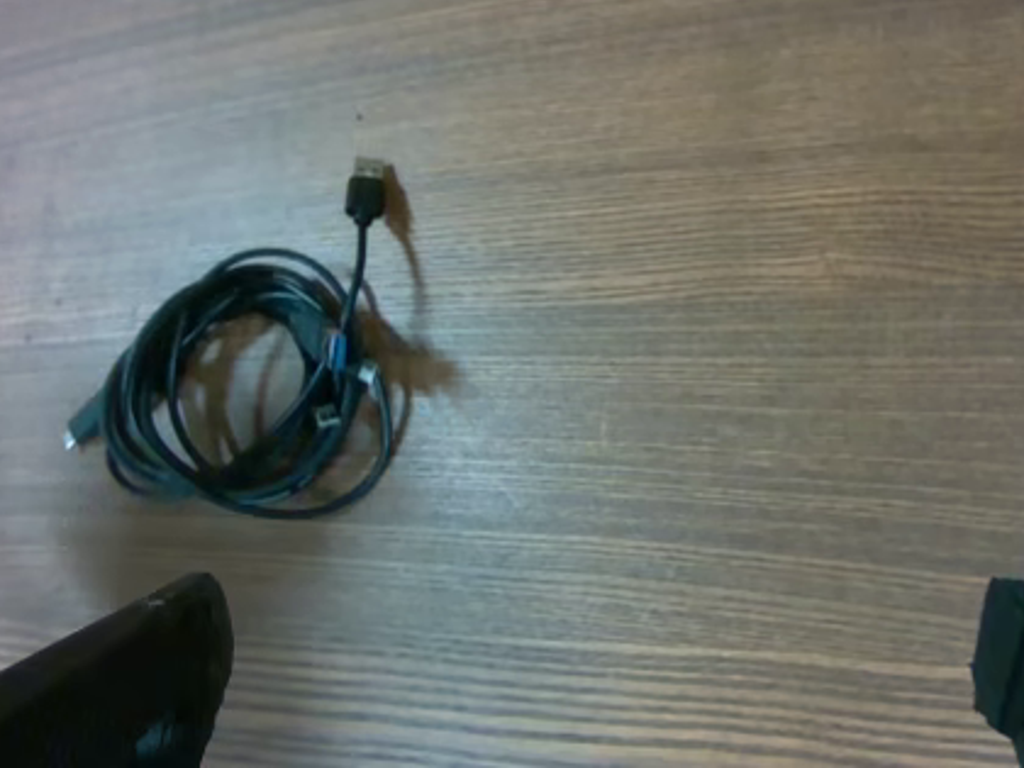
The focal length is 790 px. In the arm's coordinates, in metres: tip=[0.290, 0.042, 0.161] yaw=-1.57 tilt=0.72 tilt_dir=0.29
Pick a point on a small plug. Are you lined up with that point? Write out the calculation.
Small plug: at (366, 184)
Spot straight below the gripper: (748, 567)
Offset right in the image: about -0.148 m
Offset up in the image: about 0.147 m
Image right, in the arm's axes = (cos(yaw), sin(yaw)) = (cos(-1.57), sin(-1.57)) = (0.001, -1.000)
Image up, in the arm's axes = (-sin(yaw), cos(yaw)) = (1.000, 0.001)
Move = offset right * image right + offset up * image up = -0.148 * (0.001, -1.000) + 0.147 * (1.000, 0.001) = (0.147, 0.148) m
Goal = tip + move = (0.290, 0.042) + (0.147, 0.148) = (0.437, 0.190) m
Distance to move = sqrt(0.147^2 + 0.148^2) = 0.209 m
Lined up (within 0.02 m)? 0.209 >= 0.02, so no
